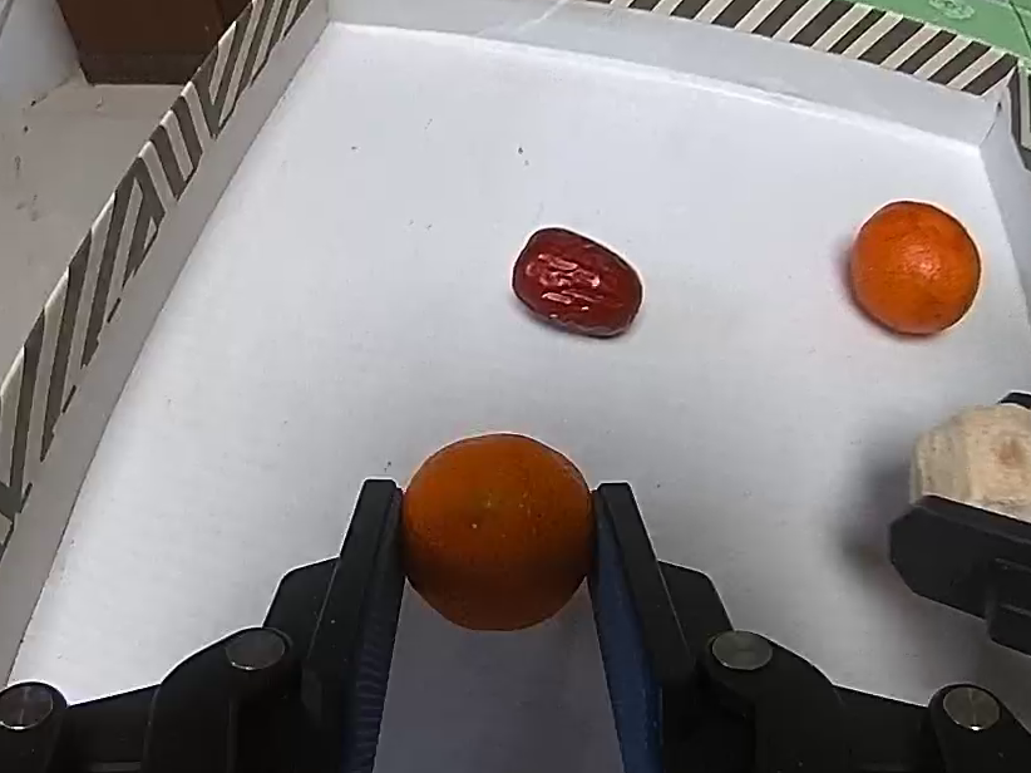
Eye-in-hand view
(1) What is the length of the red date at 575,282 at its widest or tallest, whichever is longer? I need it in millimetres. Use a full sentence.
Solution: Based on the photo, the length of the red date at 575,282 is estimated at 28 millimetres.
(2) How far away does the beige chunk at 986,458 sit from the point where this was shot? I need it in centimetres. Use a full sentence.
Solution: Measured from the camera, the beige chunk at 986,458 is 11.2 centimetres away.
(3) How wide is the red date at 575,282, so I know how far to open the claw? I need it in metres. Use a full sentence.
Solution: To grasp the red date at 575,282, the gripper must open about 0.020 metres.
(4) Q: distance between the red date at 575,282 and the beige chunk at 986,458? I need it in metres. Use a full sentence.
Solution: Taking depth into account, the red date at 575,282 and the beige chunk at 986,458 are 0.089 metres apart.
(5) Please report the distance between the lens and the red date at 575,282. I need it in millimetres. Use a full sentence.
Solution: The estimated depth of the red date at 575,282 from the camera is 161 millimetres.
